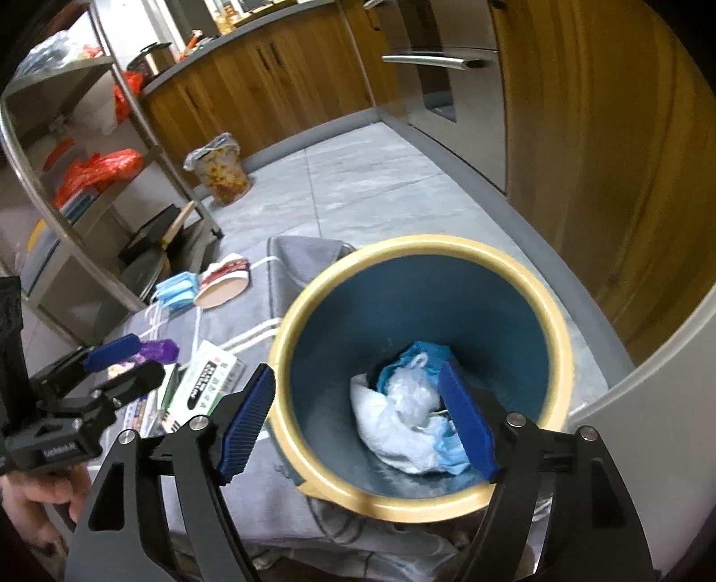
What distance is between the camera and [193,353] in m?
0.323

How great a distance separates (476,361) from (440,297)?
0.408 ft

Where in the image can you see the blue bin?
(515, 314)

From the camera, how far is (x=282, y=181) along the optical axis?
3.668 ft

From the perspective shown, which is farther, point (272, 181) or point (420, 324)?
point (272, 181)

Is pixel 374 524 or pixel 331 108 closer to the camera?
pixel 374 524

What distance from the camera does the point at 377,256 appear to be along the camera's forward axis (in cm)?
28.5

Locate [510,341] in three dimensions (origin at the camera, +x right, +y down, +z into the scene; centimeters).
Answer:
(16.1, 4.8, 25.9)

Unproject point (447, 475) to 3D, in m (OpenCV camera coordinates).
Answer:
(0.116, 0.234, 0.292)

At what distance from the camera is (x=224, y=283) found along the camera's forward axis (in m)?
0.349

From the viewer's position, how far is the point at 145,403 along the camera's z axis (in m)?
0.256

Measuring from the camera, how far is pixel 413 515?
13.2cm

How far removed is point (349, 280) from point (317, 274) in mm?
170

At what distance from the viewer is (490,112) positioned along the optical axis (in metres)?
0.399

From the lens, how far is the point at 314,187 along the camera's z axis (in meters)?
0.980

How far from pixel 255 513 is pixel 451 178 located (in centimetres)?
90.5

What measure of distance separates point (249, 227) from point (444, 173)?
0.713 metres

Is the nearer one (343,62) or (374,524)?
(374,524)
